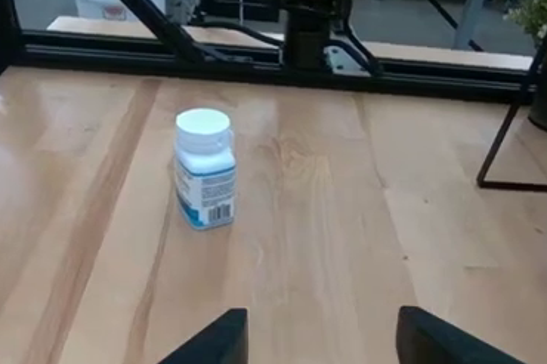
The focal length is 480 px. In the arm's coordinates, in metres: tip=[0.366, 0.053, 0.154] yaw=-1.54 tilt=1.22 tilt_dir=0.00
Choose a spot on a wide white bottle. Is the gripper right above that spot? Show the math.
Wide white bottle: at (206, 166)
Going straight down, the gripper lands: below the image
Offset right in the image ≈ -0.056 m
Offset up in the image ≈ 0.237 m
Image right, in the arm's axes = (cos(yaw), sin(yaw)) = (cos(-1.54), sin(-1.54)) = (0.031, -1.000)
Image up, in the arm's axes = (-sin(yaw), cos(yaw)) = (1.000, 0.031)
Move = offset right × image right + offset up × image up = -0.056 × (0.031, -1.000) + 0.237 × (1.000, 0.031) = (0.235, 0.063) m
Target = tip + move = (0.366, 0.053) + (0.235, 0.063) = (0.601, 0.116) m
Length of the move = √(0.235² + 0.063²) = 0.243 m
Lined up (within 0.02 m)? 0.243 ≥ 0.02, so no
